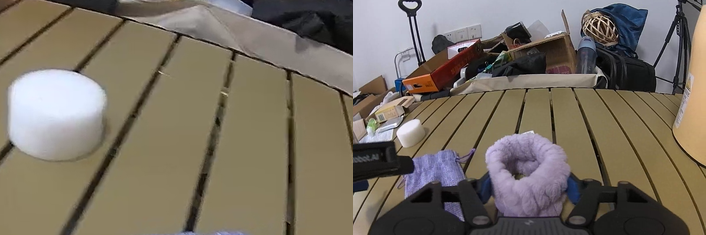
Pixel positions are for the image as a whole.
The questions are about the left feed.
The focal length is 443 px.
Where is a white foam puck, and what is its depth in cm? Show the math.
Pixel: (57, 122)
Opposite edges: (7, 115), (104, 115)
Size in pixels = 104 − 7 = 97 px
Physical size ≈ 5.9 cm
Depth = focal length × physical size / size in pixels = 443 × 5.9 / 97 = 26.9 cm
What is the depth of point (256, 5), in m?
0.457
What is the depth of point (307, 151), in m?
0.320
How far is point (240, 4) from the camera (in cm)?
46.9
